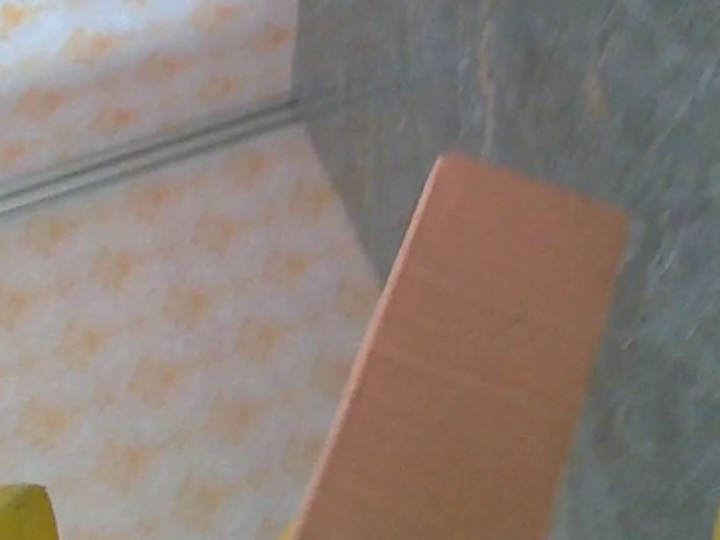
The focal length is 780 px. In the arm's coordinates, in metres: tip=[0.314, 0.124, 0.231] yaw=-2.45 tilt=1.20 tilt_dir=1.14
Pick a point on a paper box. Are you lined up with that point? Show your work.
Paper box: at (451, 430)
Where the gripper would land, going straight down: right of the picture
Gap right in the picture ~ -0.020 m
Gap up in the picture ~ -0.034 m
Picture right, in the arm's axes = (cos(yaw), sin(yaw)) = (cos(-2.45), sin(-2.45)) = (-0.770, -0.638)
Picture up, in the arm's axes = (-sin(yaw), cos(yaw)) = (0.638, -0.770)
Move = gap right * picture right + gap up * picture up = -0.020 * (-0.770, -0.638) + (-0.034) * (0.638, -0.770) = (-0.006, 0.039) m
Target = tip + move = (0.314, 0.124) + (-0.006, 0.039) = (0.308, 0.163) m
Distance to move = sqrt((-0.006)**2 + 0.039**2) = 0.039 m
Lined up (within 0.02 m)? 0.039 >= 0.02, so no
